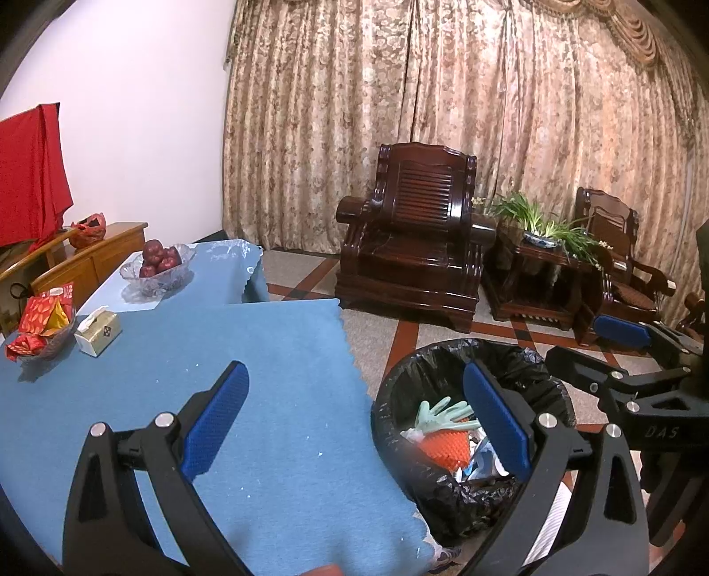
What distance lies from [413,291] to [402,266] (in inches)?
5.72

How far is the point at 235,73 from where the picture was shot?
1.815 meters

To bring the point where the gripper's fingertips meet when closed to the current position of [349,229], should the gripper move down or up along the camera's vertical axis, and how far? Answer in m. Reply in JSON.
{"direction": "up", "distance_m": 0.384}

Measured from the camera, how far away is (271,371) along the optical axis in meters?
0.458

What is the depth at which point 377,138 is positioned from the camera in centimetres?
185.4

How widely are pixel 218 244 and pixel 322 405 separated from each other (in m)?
0.924

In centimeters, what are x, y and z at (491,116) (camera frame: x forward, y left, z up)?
(155.8, -101.2, 130.8)

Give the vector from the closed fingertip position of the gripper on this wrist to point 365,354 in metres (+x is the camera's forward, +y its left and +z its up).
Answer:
(1.128, -0.042, -0.262)

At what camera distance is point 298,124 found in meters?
1.966

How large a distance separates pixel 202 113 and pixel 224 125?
0.329 m

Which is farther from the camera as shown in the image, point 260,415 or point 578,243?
point 578,243

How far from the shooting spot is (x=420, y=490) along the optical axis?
254mm

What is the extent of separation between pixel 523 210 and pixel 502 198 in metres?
0.262

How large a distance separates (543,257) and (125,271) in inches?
76.24

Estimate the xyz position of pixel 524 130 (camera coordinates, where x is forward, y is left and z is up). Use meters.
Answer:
(1.495, -1.258, 1.199)

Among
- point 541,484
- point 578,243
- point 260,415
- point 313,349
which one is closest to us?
point 541,484

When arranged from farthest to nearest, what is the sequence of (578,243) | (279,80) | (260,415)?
1. (279,80)
2. (578,243)
3. (260,415)

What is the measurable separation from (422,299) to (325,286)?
0.696 metres

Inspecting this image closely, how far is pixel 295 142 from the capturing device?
6.681ft

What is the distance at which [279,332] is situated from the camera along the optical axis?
55.6 centimetres

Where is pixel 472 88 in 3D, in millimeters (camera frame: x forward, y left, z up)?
(1500, -874, 1529)

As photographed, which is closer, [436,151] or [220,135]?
[436,151]

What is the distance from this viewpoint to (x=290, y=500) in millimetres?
253

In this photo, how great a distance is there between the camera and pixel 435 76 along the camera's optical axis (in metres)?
1.494

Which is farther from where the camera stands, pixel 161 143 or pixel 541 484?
pixel 161 143

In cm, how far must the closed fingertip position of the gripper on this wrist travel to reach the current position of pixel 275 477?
27.5

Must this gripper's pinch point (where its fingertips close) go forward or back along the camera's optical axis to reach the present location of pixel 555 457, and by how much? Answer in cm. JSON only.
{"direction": "back", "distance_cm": 8.2}
